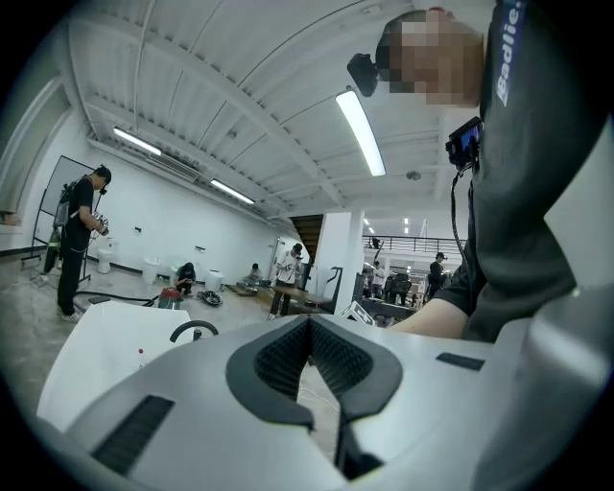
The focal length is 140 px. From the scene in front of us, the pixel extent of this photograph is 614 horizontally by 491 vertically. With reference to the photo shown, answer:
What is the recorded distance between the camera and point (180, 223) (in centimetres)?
325.3

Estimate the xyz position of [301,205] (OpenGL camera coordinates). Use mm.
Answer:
(-165, 1117, -4051)

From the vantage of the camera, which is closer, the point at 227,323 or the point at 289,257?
the point at 227,323

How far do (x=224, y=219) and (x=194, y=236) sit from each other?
108.0cm

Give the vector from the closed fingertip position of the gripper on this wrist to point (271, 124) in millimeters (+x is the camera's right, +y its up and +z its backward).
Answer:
(-474, 1641, -1441)

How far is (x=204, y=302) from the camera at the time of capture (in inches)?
102.27

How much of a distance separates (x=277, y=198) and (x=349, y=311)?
13.375 ft

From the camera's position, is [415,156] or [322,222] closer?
[415,156]

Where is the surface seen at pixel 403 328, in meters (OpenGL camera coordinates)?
(0.185, -0.162, -0.226)

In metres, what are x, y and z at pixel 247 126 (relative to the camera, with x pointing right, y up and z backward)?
(-0.885, 1.769, -1.708)

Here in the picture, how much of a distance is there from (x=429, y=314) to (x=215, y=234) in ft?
16.40

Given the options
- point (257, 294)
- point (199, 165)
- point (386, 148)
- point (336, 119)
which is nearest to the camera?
point (336, 119)

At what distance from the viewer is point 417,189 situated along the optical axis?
2.21 m

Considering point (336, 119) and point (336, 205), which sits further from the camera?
point (336, 205)

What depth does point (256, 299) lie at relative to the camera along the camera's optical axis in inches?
161.22

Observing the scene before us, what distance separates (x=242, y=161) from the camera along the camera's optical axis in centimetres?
258.3

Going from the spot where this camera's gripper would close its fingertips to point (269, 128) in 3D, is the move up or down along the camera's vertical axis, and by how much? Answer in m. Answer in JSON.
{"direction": "up", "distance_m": 1.544}

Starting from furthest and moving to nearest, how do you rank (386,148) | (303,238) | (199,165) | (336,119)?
1. (303,238)
2. (199,165)
3. (386,148)
4. (336,119)

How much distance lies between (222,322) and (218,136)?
10.482 ft

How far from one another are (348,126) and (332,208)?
6.648 ft

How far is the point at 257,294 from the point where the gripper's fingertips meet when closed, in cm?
469.7

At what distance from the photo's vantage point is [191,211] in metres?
3.46

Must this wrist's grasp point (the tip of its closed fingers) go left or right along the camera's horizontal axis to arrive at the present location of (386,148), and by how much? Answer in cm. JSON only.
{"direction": "right", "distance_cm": 108.2}

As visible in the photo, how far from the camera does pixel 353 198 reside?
313.4cm

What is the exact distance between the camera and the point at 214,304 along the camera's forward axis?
267.7 centimetres

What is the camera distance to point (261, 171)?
2.84 m

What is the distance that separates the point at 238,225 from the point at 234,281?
6.383 feet
